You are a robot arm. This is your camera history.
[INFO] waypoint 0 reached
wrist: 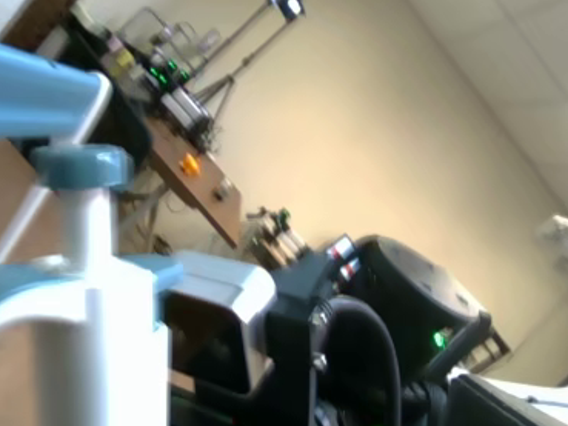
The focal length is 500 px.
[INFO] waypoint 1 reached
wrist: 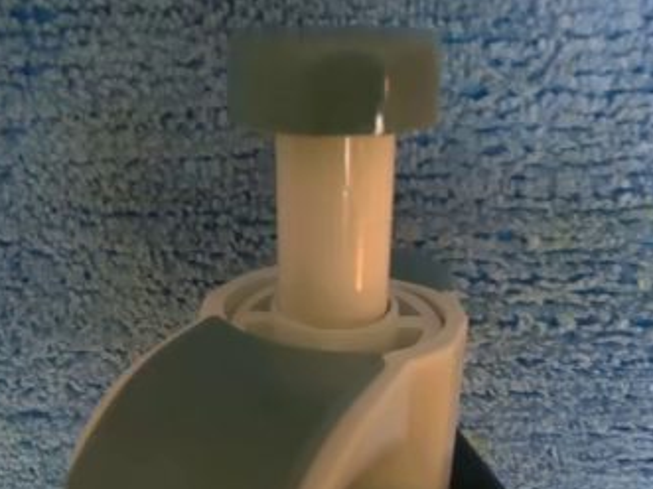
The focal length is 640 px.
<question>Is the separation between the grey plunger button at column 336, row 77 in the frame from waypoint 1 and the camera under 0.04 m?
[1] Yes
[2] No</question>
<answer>2</answer>
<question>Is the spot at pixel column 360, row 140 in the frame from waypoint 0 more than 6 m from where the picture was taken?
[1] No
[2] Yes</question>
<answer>1</answer>
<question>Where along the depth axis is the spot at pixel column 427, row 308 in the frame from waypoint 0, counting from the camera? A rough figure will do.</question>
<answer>0.2 m.</answer>
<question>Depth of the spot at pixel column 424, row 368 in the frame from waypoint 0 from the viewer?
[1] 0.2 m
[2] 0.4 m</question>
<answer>1</answer>
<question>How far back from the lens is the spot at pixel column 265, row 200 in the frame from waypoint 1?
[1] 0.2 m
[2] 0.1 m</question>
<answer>2</answer>
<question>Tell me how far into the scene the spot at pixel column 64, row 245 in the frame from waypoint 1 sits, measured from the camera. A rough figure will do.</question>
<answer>0.1 m.</answer>
